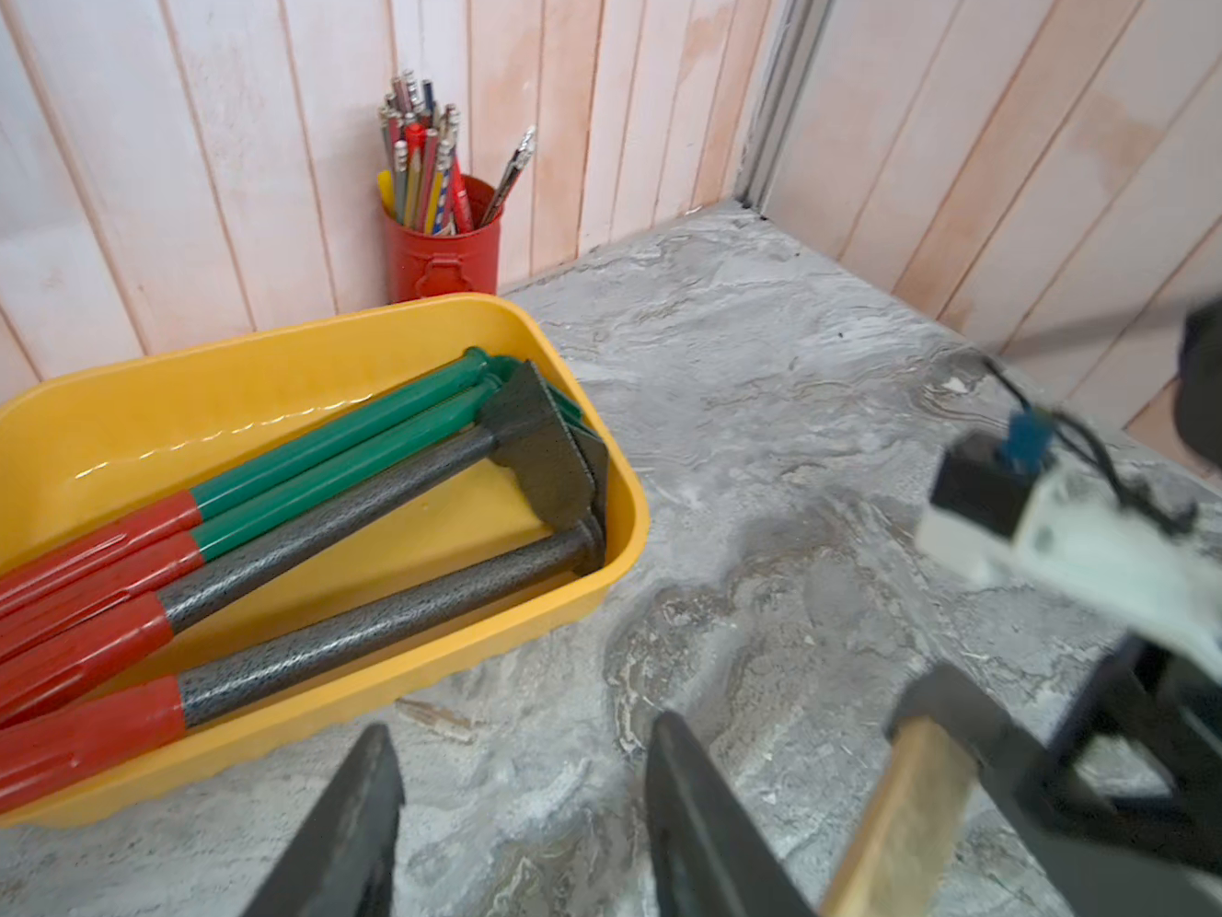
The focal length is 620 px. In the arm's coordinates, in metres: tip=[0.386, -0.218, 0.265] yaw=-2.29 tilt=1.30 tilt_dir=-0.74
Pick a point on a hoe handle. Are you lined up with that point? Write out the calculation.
Hoe handle: pixel (898, 820)
Spot straight below the gripper: below the image
Error right in the image ≈ 0.153 m
Error up in the image ≈ 0.033 m
Image right, in the arm's axes = (cos(yaw), sin(yaw)) = (cos(-2.29), sin(-2.29)) = (-0.659, -0.752)
Image up, in the arm's axes = (-sin(yaw), cos(yaw)) = (0.752, -0.659)
Move = error right · image right + error up · image up = 0.153 · (-0.659, -0.752) + 0.033 · (0.752, -0.659) = (-0.076, -0.137) m
Goal = tip + move = (0.386, -0.218) + (-0.076, -0.137) = (0.310, -0.355) m
Distance to move = √((-0.076)² + (-0.137)²) = 0.157 m
Lined up (within 0.02 m)? 0.157 ≥ 0.02, so no
